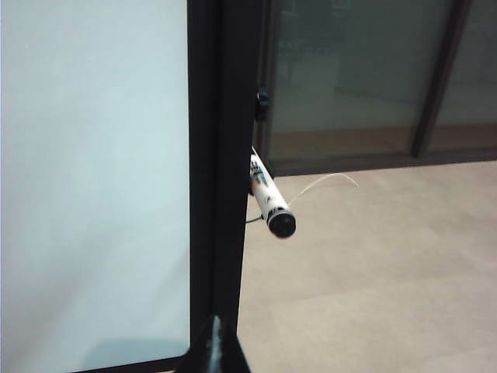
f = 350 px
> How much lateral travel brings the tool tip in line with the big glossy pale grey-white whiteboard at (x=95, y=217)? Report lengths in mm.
left: 94 mm
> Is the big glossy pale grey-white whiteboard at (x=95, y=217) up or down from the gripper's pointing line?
down
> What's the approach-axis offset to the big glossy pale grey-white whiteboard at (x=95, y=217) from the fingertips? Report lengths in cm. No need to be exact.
12 cm
